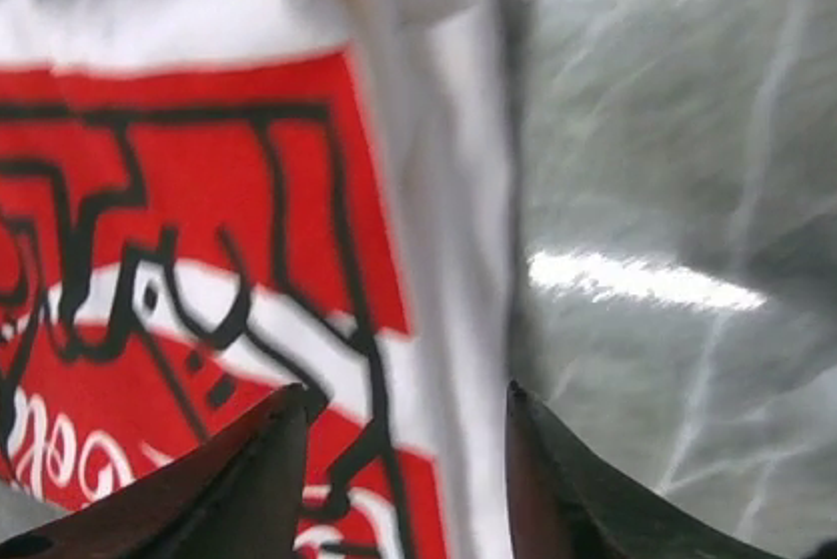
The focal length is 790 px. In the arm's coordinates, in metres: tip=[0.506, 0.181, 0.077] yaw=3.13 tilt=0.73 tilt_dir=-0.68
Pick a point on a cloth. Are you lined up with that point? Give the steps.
Cloth: at (195, 179)
Where the gripper would land if it went straight down: (549, 296)
Offset right in the image: about -0.088 m
Offset up in the image: about 0.023 m
Image right, in the arm's axes = (cos(yaw), sin(yaw)) = (cos(3.13), sin(3.13)) = (-1.000, 0.012)
Image up, in the arm's axes = (-sin(yaw), cos(yaw)) = (-0.012, -1.000)
Move = offset right * image right + offset up * image up = -0.088 * (-1.000, 0.012) + 0.023 * (-0.012, -1.000) = (0.088, -0.024) m
New position = tip + move = (0.506, 0.181) + (0.088, -0.024) = (0.594, 0.157) m
Distance to move = sqrt(0.088^2 + (-0.024)^2) = 0.091 m
Lined up (within 0.02 m)? 0.091 >= 0.02, so no
